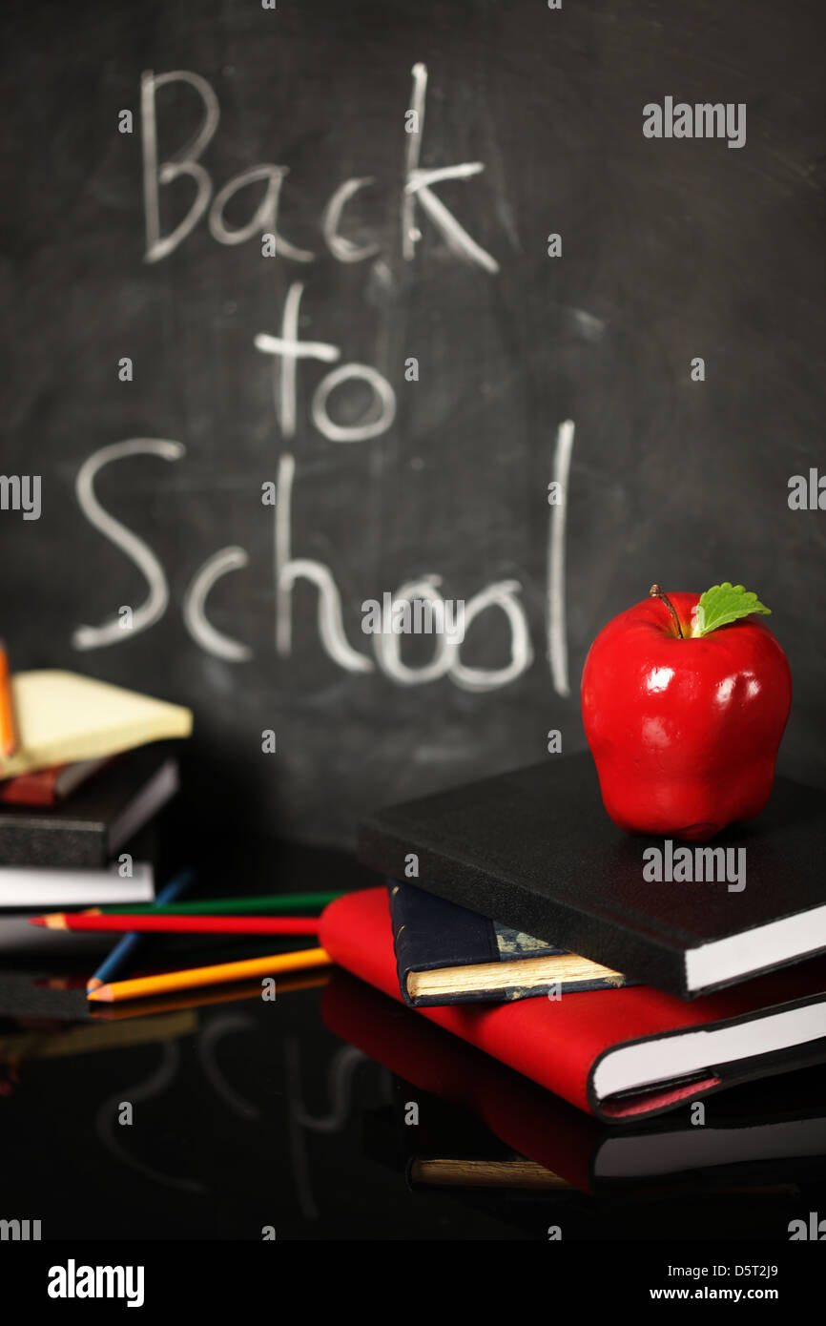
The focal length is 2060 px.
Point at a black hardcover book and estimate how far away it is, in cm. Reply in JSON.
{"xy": [479, 955], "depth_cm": 72.8}
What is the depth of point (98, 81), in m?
0.94
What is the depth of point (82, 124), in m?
0.95
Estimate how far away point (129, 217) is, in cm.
95.6
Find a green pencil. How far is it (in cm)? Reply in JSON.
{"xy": [231, 904], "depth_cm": 86.7}
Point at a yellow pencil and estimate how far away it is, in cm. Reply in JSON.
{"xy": [211, 975], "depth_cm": 81.4}
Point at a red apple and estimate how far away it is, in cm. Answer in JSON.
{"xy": [686, 711], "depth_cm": 72.2}
